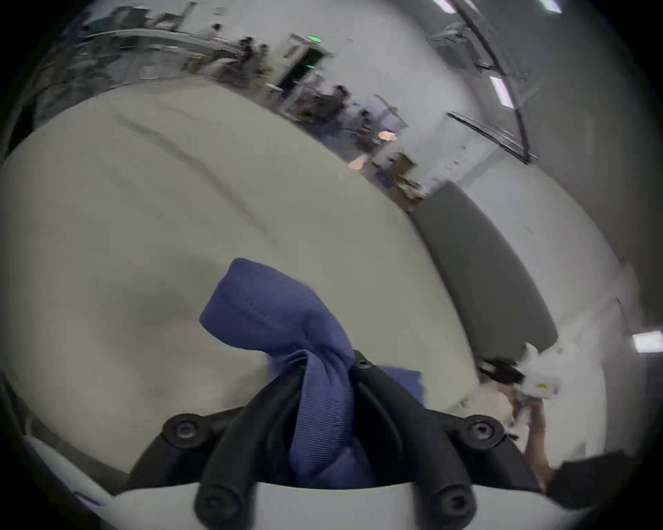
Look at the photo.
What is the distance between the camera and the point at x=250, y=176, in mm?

~438 millimeters

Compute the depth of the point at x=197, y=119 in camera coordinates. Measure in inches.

~16.5 inches

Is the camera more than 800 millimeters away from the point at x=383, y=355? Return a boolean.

false

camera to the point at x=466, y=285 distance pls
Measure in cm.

~99.7 centimeters

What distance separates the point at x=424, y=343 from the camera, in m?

~0.541 meters

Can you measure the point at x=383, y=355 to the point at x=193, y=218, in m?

~0.452 meters

